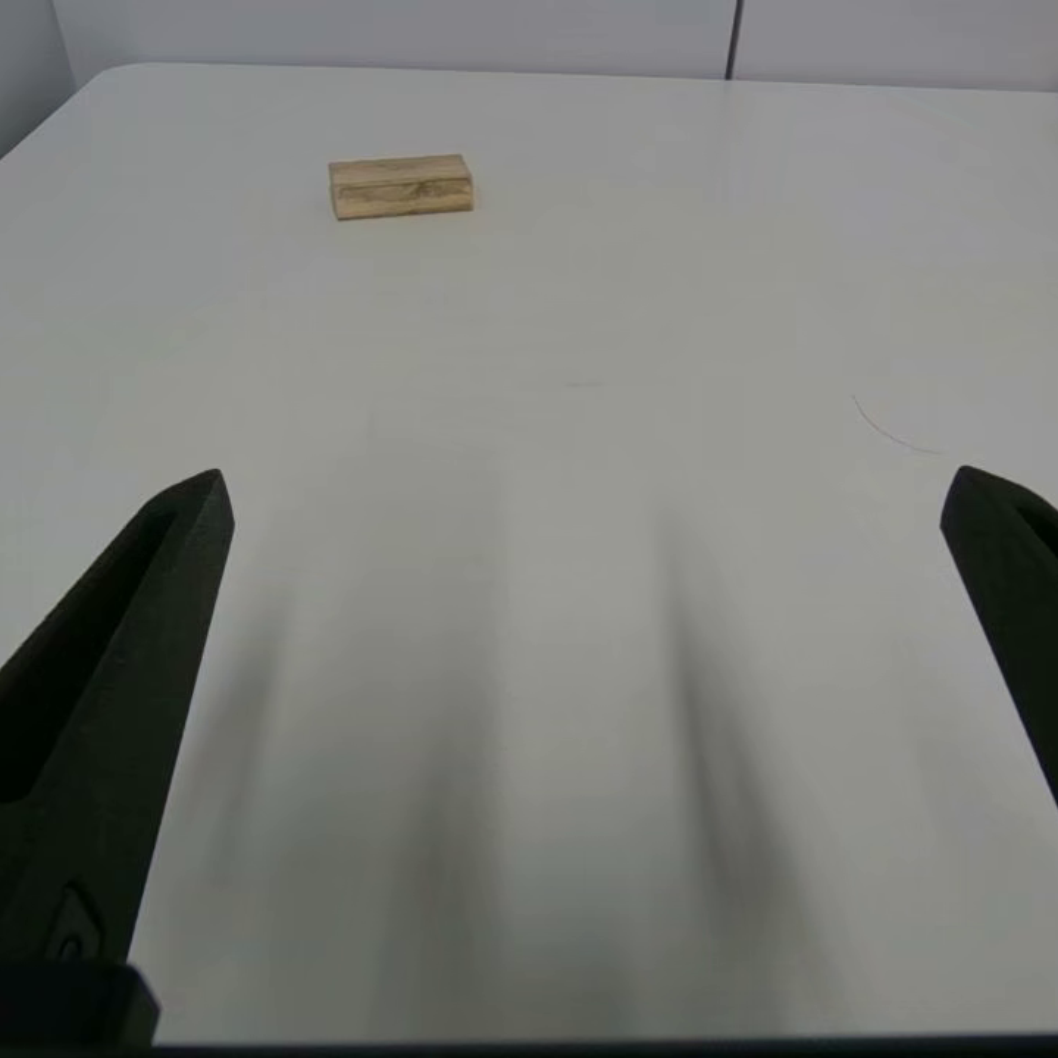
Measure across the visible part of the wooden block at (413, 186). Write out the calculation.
Real span ~ 6.2 cm
Endpoints: (329, 192), (471, 182)
Apparent span = sqrt((471 - 329)**2 + (192 - 182)**2) = 142 px
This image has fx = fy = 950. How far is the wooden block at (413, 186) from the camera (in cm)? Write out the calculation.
Depth = focal length * real span / apparent span = 950 * 6.2 / 142 = 41.5 cm
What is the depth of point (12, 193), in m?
0.43
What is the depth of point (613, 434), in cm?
30.1
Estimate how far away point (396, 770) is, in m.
0.21
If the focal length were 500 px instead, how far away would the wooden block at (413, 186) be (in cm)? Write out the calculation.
Depth = focal length * real span / apparent span = 500 * 6.2 / 142 = 21.8 cm
